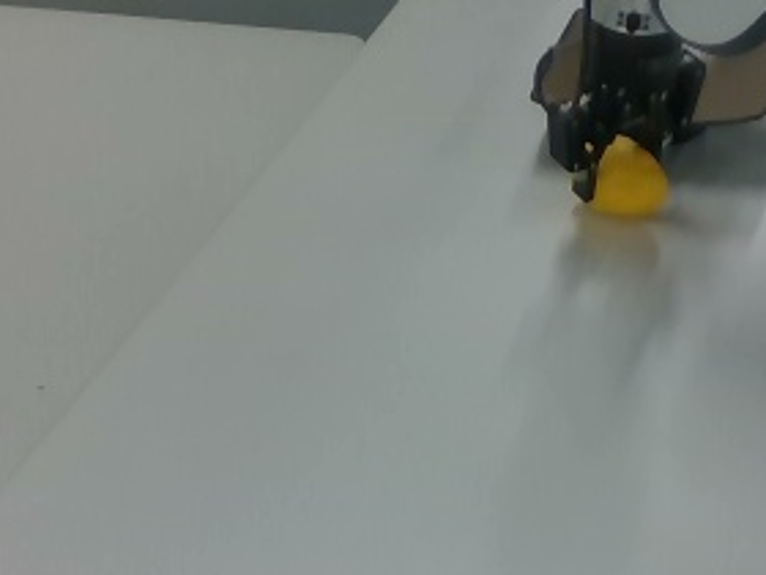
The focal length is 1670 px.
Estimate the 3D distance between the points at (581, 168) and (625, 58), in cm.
11.6
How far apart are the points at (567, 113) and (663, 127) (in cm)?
11.1
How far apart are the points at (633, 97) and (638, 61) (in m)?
0.060
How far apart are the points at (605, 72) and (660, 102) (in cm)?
7.5
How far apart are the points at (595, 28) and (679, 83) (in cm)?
11.7
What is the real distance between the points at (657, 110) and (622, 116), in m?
0.041
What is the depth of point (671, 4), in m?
1.121
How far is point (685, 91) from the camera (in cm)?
137.6
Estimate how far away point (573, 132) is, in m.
1.332
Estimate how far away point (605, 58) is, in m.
1.296
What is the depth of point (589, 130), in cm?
136.2
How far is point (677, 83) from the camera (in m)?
1.373
